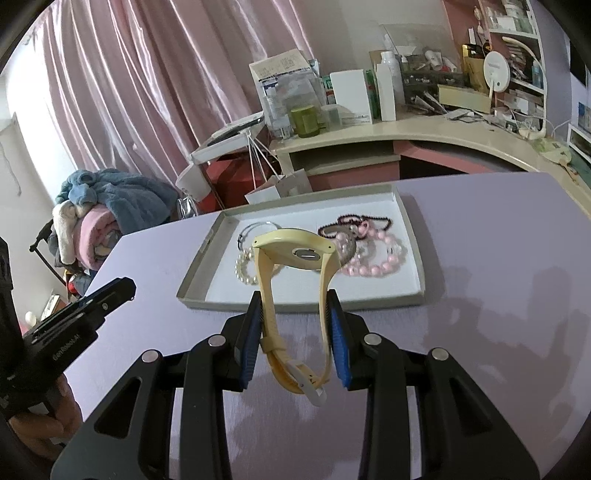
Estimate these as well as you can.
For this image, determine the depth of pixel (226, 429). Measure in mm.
around 156 mm
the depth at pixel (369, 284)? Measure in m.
around 0.236 m
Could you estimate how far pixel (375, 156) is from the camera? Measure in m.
around 0.655 m
